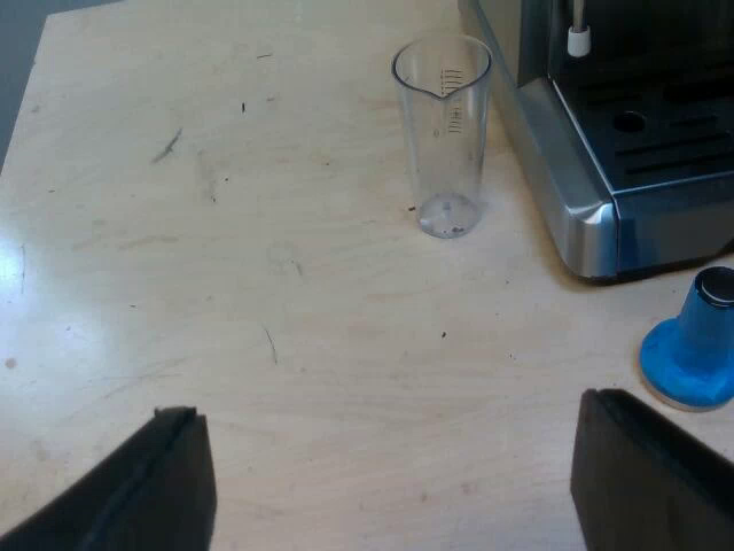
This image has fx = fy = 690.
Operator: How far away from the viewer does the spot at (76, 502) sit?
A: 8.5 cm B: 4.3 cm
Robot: A
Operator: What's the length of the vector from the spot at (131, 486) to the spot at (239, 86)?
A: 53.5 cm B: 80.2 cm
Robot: A
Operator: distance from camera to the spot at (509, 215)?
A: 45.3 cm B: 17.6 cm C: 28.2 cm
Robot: A
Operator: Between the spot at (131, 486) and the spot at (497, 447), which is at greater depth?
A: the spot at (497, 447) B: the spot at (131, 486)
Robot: A
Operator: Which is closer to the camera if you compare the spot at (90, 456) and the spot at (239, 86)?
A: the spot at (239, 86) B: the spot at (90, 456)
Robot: B
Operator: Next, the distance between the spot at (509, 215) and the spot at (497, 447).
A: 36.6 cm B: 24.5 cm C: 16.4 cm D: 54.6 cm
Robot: C
